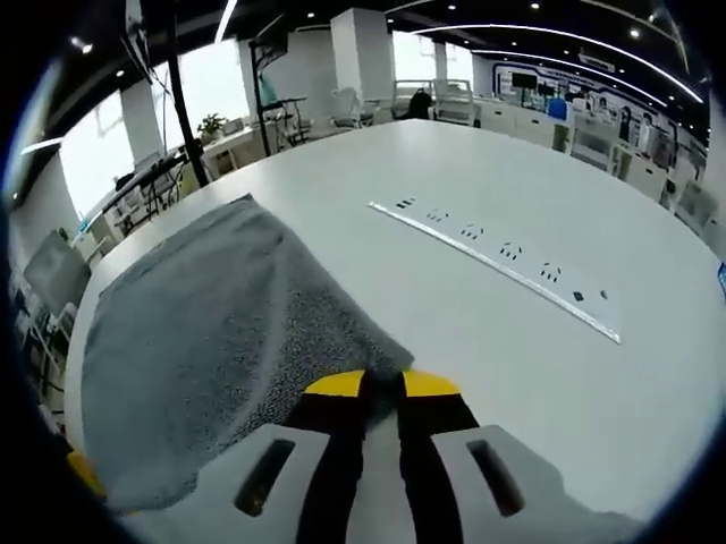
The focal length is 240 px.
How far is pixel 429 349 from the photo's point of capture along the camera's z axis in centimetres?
13.1

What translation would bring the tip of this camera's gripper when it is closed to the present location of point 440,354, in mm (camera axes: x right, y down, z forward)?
(26, -3, 0)

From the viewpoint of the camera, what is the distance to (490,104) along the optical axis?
5.976 feet

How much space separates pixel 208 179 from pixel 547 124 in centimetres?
248.3

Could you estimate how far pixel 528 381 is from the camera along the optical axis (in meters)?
0.105

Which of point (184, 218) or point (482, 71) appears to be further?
point (482, 71)

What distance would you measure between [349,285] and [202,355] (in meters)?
0.123

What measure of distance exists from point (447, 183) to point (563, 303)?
220 millimetres

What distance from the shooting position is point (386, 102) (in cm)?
281.6

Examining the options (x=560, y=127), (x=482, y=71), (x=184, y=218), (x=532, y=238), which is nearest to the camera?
(x=532, y=238)

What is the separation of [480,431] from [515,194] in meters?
0.302

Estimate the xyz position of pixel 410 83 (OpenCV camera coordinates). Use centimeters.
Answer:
(38.4, -206.3, 215.4)

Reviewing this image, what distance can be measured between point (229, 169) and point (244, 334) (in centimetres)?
430.4

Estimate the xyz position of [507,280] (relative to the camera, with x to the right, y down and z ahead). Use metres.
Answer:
(0.100, 0.013, 0.164)

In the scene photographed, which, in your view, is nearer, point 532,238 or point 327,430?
point 327,430

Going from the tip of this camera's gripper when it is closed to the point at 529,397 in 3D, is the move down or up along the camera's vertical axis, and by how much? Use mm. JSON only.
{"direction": "down", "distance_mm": 18}

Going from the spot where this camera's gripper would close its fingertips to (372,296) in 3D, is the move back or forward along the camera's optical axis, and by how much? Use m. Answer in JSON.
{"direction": "forward", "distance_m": 0.039}

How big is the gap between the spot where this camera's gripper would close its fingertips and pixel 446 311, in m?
0.048

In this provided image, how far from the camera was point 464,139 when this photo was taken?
506 mm

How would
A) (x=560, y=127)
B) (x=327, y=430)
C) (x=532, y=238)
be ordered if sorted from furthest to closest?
(x=560, y=127) → (x=532, y=238) → (x=327, y=430)

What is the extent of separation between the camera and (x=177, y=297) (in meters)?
0.170

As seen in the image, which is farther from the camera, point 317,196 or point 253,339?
point 317,196

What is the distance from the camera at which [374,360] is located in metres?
0.120

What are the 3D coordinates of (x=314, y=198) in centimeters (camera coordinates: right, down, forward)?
(-8.0, -8.4, 29.7)

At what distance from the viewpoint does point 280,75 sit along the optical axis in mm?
3076

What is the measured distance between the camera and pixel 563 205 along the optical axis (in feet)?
0.812

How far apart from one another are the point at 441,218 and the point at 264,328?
0.190 m
